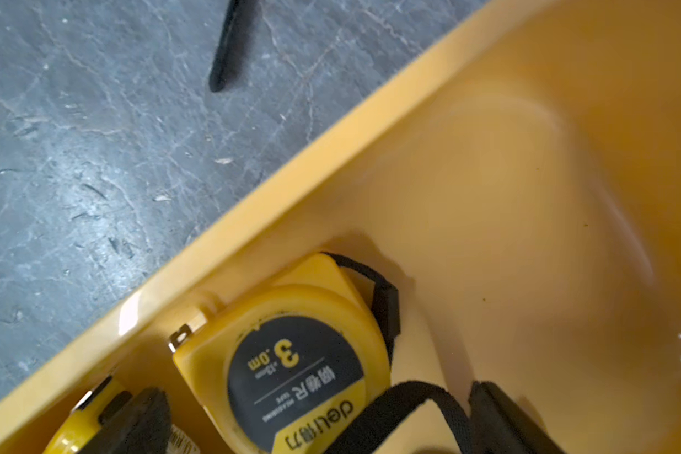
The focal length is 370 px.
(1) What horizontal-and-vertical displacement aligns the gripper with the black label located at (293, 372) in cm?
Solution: 0.7 to the left and 0.3 up
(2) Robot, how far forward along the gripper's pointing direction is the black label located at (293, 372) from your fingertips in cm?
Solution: 1.0
